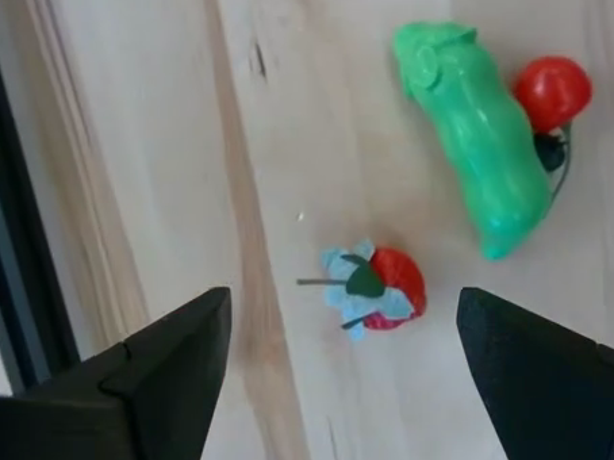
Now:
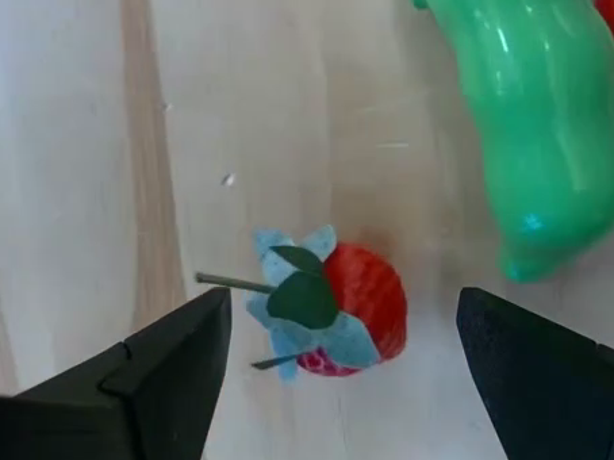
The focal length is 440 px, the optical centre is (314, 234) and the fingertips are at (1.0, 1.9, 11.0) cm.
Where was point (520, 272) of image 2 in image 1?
[492, 254]
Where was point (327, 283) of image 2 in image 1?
[374, 273]
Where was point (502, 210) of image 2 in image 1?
[476, 219]
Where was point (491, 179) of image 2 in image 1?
[467, 201]
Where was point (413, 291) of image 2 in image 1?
[426, 270]
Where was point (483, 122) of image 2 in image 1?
[458, 166]
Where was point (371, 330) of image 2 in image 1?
[406, 295]
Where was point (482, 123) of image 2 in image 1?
[457, 167]
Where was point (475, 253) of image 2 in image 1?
[463, 244]
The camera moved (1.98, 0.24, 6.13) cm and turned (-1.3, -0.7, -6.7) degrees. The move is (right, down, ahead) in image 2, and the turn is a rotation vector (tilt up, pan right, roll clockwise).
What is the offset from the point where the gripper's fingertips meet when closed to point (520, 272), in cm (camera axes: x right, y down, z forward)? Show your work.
Same point in image 1: (492, 254)
Lens distortion: small
Without the rotation = (492, 254) rotated by (1.3, 0.7, 6.7) degrees = (495, 265)
Parallax in x = 495 - 520 = -25 px
Pixels from centre = 495 - 314 = 181 px
Depth = (focal length * move right - pixels from centre * move ahead) / parallax = (440 * 1.98 - 181 * 6.13) / (-25) = (871.2 - 1109.53) / (-25) = -238.33 / (-25) = 9.5 cm
Right of the camera = (x - centre x) * depth / focal length = (520 - 314) * 9.5 / 440 = 4.4 cm
Down from the camera = (y - centre y) * depth / focal length = (272 - 234) * 9.5 / 440 = 0.8 cm
From the fingertips = (right, down, depth) - fingertips = (4.4, 0.8, 9.5) - (1.0, 1.9, 11.0) = (3.4, -1.1, -1.5) cm
If I closed now, would that point be between the fingertips? maybe
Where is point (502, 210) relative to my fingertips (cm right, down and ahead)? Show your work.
Same point in image 1: (476, 219)
Lens distortion: small
Without the rotation = (476, 219) rotated by (1.3, 0.7, 6.7) degrees = (483, 228)
Parallax in x = 483 - 502 = -19 px
Pixels from centre = 483 - 314 = 169 px
Depth = (focal length * move right - pixels from centre * move ahead) / parallax = (440 * 1.98 - 169 * 6.13) / (-19) = (871.2 - 1035.97) / (-19) = -164.77 / (-19) = 8.7 cm
Right of the camera = (x - centre x) * depth / focal length = (502 - 314) * 8.7 / 440 = 3.7 cm
Down from the camera = (y - centre y) * depth / focal length = (210 - 234) * 8.7 / 440 = -0.5 cm
From the fingertips = (right, down, depth) - fingertips = (3.7, -0.5, 8.7) - (1.0, 1.9, 11.0) = (2.7, -2.4, -2.3) cm
If I closed now, would that point be between the fingertips? no
